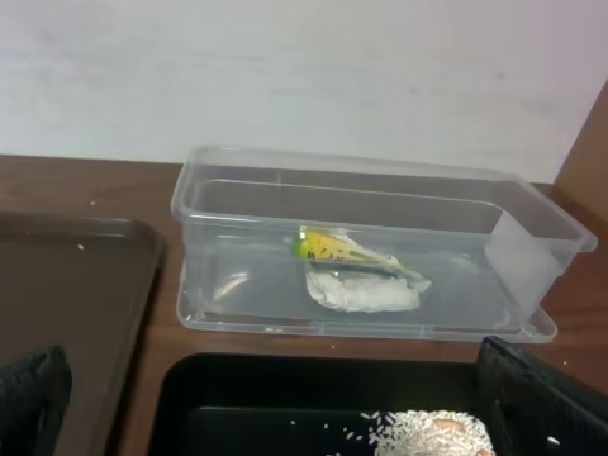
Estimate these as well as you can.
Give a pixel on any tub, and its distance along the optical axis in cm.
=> x=370, y=253, 34 cm
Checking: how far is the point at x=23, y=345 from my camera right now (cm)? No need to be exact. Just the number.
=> 28
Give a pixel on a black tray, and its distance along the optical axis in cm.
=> x=280, y=399, 27 cm
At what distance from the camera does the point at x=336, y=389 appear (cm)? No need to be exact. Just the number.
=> 27
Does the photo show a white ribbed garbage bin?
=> No.
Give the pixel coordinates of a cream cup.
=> Not in frame.
